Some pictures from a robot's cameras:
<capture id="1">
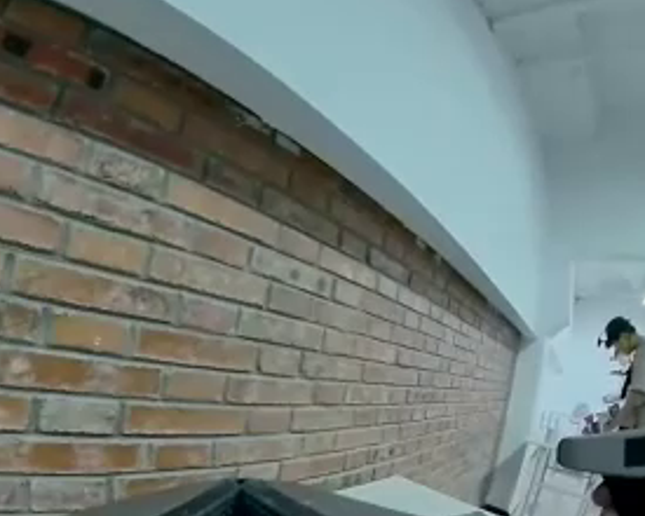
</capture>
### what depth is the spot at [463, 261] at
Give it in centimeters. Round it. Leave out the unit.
119

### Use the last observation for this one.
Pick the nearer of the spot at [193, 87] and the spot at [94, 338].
spot at [94, 338]

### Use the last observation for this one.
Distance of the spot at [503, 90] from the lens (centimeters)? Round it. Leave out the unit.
178

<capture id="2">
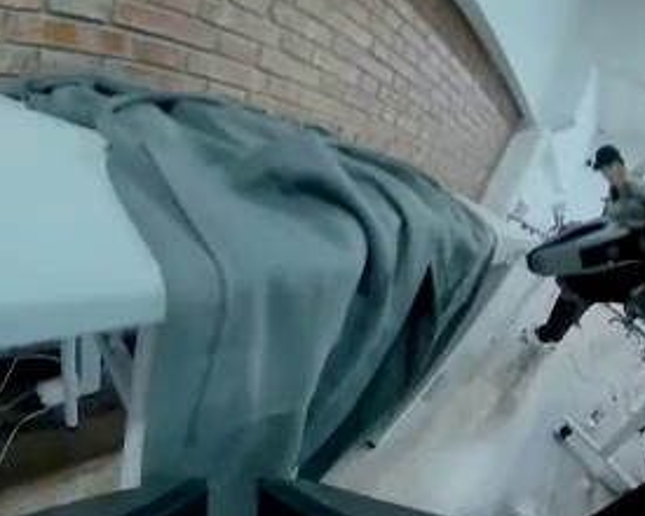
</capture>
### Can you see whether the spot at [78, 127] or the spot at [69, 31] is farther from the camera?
spot at [69, 31]

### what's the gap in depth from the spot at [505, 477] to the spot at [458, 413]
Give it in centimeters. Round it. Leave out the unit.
25

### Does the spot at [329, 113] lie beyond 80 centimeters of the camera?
yes

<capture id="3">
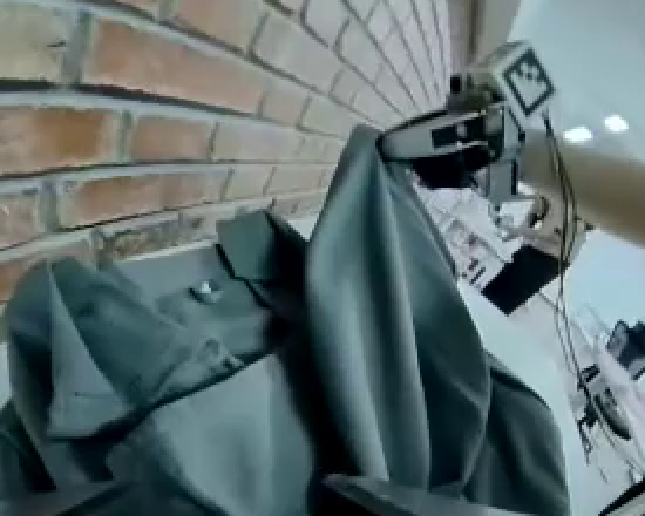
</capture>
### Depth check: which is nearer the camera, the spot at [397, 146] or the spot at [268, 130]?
spot at [397, 146]

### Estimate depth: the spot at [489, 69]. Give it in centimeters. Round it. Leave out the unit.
33

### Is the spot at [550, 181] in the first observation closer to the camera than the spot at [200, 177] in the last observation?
no

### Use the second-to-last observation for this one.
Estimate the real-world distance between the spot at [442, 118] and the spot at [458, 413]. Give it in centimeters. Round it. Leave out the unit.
132

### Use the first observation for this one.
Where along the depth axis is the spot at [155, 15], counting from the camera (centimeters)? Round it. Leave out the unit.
37

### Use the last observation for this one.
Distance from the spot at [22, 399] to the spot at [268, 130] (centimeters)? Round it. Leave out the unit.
42

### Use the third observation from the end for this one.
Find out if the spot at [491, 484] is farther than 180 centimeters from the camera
yes

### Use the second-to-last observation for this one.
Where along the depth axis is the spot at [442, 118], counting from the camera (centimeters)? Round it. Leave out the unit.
171

